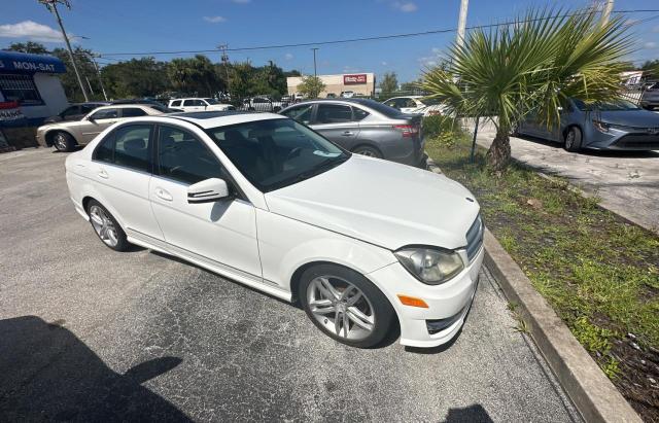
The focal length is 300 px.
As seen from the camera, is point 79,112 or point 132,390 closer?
point 132,390

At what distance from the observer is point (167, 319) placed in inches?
102

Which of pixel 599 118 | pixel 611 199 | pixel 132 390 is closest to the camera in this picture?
pixel 132 390

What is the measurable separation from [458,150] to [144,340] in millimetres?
8036

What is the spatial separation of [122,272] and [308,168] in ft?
8.02

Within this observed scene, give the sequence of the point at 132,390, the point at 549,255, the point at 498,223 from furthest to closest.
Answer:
the point at 498,223 > the point at 549,255 > the point at 132,390

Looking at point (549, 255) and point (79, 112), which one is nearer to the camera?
point (549, 255)

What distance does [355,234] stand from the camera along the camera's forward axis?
75.0 inches

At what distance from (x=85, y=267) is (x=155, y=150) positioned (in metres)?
1.80

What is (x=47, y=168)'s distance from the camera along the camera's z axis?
8797 mm

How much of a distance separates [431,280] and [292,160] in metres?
1.62

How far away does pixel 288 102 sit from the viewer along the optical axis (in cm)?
3256

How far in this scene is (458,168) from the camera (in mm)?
6246

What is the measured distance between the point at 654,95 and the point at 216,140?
72.6ft

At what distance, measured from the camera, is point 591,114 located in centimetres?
696

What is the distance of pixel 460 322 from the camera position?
2.06 meters

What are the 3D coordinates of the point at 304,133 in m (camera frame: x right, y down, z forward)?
(-0.28, -0.88, 3.35)

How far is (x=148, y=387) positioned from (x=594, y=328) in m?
3.12

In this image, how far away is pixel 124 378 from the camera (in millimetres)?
2061

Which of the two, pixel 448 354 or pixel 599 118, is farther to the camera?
pixel 599 118

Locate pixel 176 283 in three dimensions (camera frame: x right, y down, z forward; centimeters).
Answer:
(-157, 74, 306)

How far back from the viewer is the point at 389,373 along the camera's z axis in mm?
2043

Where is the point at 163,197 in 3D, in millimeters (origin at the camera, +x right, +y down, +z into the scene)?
(-1508, -131, 2701)
